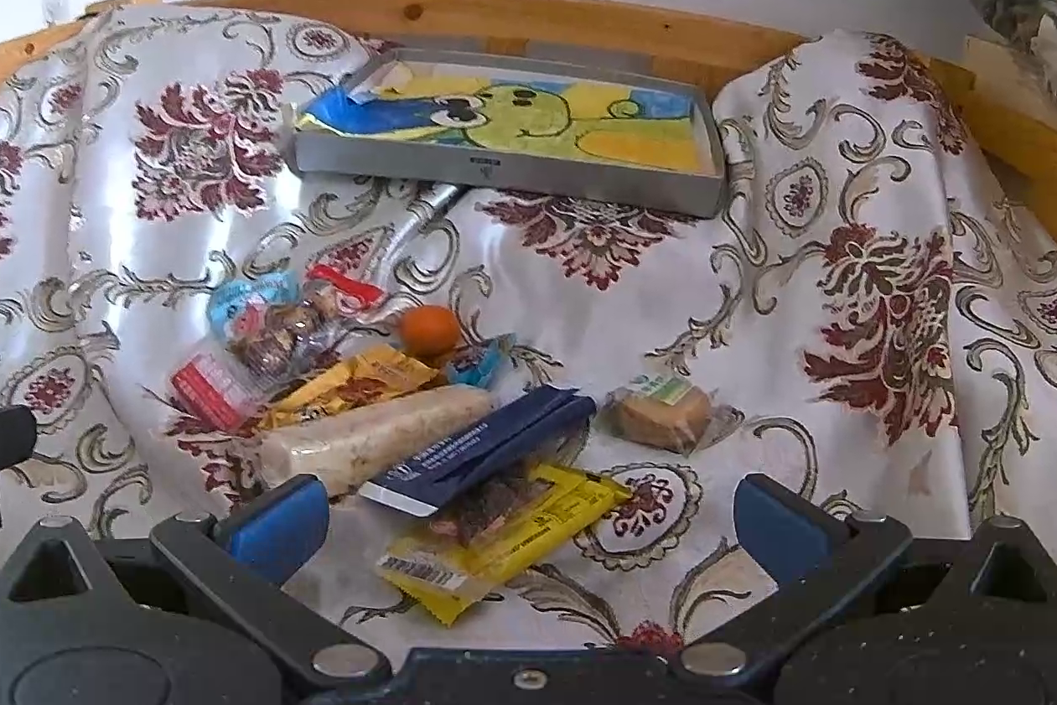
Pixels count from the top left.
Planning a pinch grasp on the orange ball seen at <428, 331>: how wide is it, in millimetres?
38
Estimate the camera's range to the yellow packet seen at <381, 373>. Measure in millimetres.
375
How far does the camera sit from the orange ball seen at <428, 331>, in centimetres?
40.0
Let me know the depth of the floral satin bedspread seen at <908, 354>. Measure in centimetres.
30.5
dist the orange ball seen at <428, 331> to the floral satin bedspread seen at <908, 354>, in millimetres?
292
